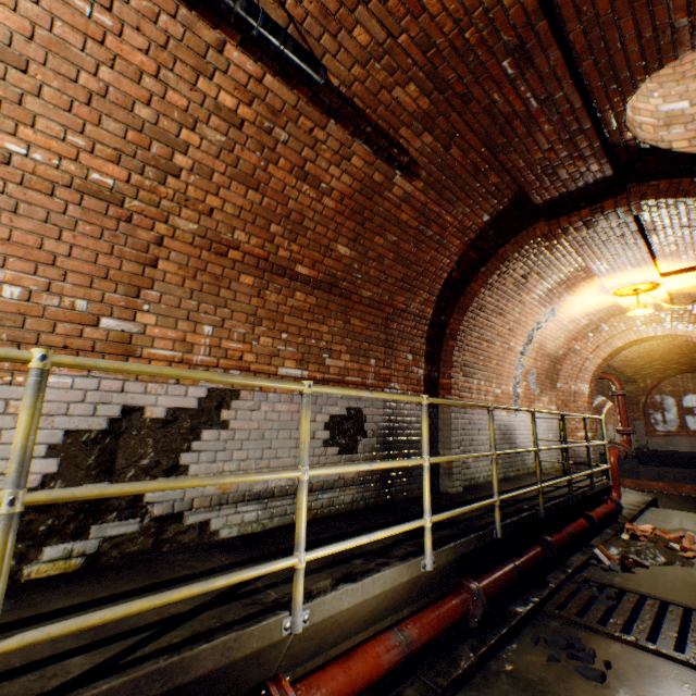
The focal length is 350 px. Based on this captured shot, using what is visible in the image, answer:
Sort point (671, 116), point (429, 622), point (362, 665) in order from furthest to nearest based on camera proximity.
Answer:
1. point (671, 116)
2. point (429, 622)
3. point (362, 665)

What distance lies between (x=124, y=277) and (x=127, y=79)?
1.34 meters

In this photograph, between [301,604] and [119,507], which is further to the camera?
[119,507]

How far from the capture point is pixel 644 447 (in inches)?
761

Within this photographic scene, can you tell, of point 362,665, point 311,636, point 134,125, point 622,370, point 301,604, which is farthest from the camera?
point 622,370

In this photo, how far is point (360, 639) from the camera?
2.47m

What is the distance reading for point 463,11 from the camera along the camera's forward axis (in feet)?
7.75

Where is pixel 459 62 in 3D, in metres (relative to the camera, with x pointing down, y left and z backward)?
(-2.21, -0.86, -2.70)

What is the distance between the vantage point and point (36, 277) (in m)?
2.37

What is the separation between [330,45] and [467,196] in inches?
90.4

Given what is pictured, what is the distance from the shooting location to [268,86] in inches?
107

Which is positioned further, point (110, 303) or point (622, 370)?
point (622, 370)

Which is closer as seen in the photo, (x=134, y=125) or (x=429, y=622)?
(x=134, y=125)

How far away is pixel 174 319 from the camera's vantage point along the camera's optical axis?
296 cm

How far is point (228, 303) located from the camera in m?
3.29

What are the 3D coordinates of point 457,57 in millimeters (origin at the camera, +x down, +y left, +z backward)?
(-2222, -835, -2658)

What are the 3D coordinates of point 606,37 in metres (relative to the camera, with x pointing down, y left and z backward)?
(-2.28, -1.90, -2.56)

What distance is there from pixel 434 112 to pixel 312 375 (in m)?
2.85

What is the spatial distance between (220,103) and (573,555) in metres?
7.08

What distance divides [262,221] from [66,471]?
8.25 feet

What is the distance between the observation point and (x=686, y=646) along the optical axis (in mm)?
3225

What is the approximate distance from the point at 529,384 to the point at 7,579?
29.4 feet

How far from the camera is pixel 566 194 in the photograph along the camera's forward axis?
13.8 ft
